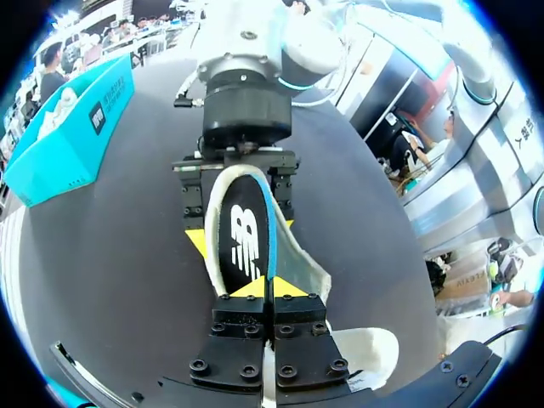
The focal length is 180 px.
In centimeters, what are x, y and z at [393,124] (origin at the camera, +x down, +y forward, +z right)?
(-88.3, 141.9, 129.5)

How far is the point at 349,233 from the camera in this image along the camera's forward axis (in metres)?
0.282

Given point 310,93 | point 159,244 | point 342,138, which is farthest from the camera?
point 310,93

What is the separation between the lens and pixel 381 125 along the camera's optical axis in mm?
1539

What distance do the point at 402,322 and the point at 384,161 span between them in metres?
1.871

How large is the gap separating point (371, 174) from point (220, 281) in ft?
1.313

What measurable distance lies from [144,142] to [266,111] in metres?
0.292

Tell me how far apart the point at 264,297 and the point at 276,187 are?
12.5cm

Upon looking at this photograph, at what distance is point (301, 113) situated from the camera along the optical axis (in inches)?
16.59

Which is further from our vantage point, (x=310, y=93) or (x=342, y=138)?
(x=310, y=93)

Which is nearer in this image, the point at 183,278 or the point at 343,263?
the point at 183,278

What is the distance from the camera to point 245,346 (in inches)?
2.27

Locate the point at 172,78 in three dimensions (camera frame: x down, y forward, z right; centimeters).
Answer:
(-41.7, 40.1, -31.6)

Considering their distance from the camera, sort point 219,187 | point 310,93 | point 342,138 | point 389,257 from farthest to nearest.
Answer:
point 310,93 > point 342,138 > point 389,257 > point 219,187

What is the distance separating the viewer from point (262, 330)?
0.224ft

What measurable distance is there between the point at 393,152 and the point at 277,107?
1.978 meters

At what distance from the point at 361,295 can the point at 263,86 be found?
0.298 meters

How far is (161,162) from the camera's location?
0.843 ft

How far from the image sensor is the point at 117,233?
187 millimetres

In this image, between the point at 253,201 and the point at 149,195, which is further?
the point at 149,195

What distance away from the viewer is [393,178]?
1.675 metres

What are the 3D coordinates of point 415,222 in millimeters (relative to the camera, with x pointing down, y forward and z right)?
(55, 538, 570)

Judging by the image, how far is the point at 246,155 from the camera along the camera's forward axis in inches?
6.52
